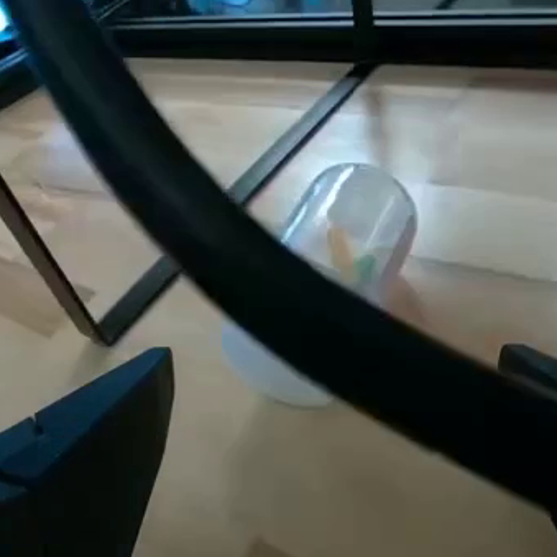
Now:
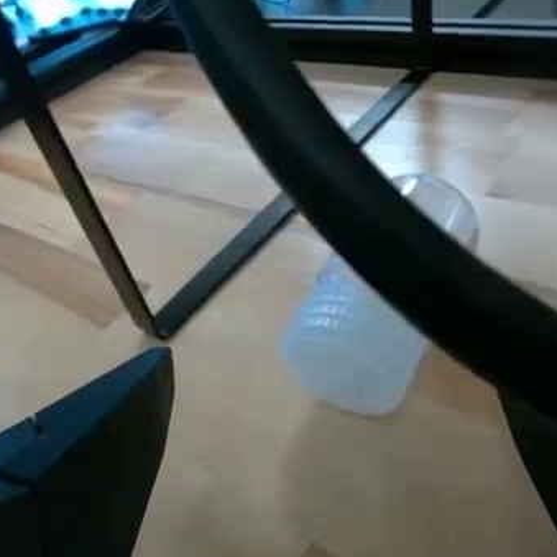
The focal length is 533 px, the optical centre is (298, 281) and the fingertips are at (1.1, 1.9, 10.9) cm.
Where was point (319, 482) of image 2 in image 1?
[264, 478]
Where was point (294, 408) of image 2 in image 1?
[241, 405]
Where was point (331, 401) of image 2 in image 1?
[277, 396]
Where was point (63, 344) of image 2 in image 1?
[9, 356]
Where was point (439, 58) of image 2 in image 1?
[384, 51]
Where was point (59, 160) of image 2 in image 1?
out of view
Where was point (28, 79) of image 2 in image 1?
out of view
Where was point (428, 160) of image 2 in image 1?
[373, 150]
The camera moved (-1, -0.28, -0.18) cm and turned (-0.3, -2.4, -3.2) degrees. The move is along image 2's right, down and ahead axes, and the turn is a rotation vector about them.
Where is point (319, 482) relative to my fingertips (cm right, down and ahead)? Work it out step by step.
Same point in image 1: (264, 478)
Lens distortion: small
Corrected for the turn = (264, 478) rotated by (0.3, 2.4, 3.2) degrees = (276, 473)
Shift in x = 276 - 319 = -43 px
Pixels from centre = 276 - 298 = -22 px
Depth = (focal length * move right - pixels from centre * move ahead) / shift = (533 * (-1) - (-22) * (-0.18)) / (-43) = (-533 - 3.96) / (-43) = -536.96 / (-43) = 12.5 cm
Right of the camera = (x - centre x) * depth / focal length = (319 - 298) * 12.5 / 533 = 0.5 cm
Down from the camera = (y - centre y) * depth / focal length = (482 - 281) * 12.5 / 533 = 4.7 cm
From the fingertips = (right, down, depth) - fingertips = (0.5, 4.7, 12.5) - (1.1, 1.9, 10.9) = (-0.6, 2.8, 1.6) cm
If I closed now, would that point be between the fingertips? no
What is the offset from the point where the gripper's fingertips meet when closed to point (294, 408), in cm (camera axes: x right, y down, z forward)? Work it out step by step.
Same point in image 1: (241, 405)
Lens distortion: small
Corrected for the turn = (241, 405) rotated by (0.3, 2.4, 3.2) degrees = (257, 399)
Shift in x = 257 - 294 = -37 px
Pixels from centre = 257 - 298 = -41 px
Depth = (focal length * move right - pixels from centre * move ahead) / shift = (533 * (-1) - (-41) * (-0.18)) / (-37) = (-533 - 7.38) / (-37) = -540.38 / (-37) = 14.6 cm
Right of the camera = (x - centre x) * depth / focal length = (294 - 298) * 14.6 / 533 = -0.1 cm
Down from the camera = (y - centre y) * depth / focal length = (408 - 281) * 14.6 / 533 = 3.5 cm
From the fingertips = (right, down, depth) - fingertips = (-0.1, 3.5, 14.6) - (1.1, 1.9, 10.9) = (-1.2, 1.6, 3.7) cm
If I closed now, would that point be between the fingertips? no
